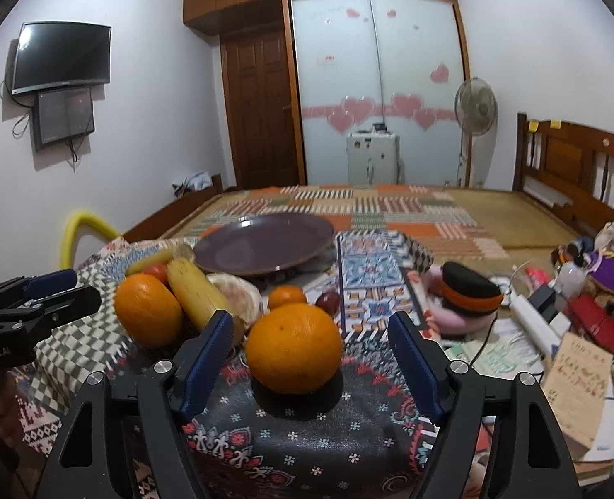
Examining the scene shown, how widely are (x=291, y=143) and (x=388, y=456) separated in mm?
2847

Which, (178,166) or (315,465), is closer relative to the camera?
(315,465)

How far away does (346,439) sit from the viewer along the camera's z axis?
119mm

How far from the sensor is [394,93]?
5.753 ft

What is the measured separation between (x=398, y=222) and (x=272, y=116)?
7.409 feet

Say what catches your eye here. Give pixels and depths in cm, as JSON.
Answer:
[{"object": "dark red fruit", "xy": [329, 300], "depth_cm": 22.5}, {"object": "plate", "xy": [263, 243], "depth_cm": 36.0}, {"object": "black cap", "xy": [469, 302], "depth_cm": 35.6}, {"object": "small tangerine", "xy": [286, 296], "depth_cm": 21.7}]

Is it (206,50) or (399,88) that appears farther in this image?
(206,50)

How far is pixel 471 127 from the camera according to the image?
1.352 meters

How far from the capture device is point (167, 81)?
1603 millimetres

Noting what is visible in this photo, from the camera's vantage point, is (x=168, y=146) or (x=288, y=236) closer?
(x=288, y=236)

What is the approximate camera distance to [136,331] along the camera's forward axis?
0.537ft

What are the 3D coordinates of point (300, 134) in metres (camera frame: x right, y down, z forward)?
(-0.055, -0.970, 2.015)

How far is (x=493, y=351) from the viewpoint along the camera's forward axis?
0.324m

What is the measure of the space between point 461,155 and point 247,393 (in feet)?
6.908

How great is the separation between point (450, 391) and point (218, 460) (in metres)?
0.138

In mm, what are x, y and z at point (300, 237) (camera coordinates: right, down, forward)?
(-10, -17, 357)

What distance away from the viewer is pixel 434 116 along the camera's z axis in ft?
5.801

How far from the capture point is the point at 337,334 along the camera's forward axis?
15.2 centimetres
